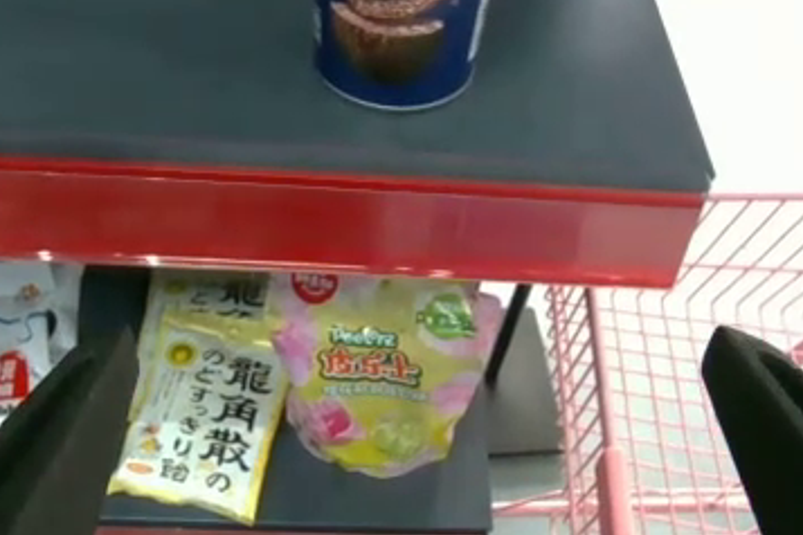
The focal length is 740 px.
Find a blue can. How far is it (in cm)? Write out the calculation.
Location: (399, 19)
Endpoints: (316, 41), (477, 41)
Size in pixels = 477 − 316 = 161 px
Actual size ≈ 6.1 cm
Depth = focal length × actual size ÷ size in pixels = 740 × 6.1 ÷ 161 = 28.0 cm
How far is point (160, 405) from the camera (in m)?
0.650
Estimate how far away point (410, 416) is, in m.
0.594
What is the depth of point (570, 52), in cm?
31.6
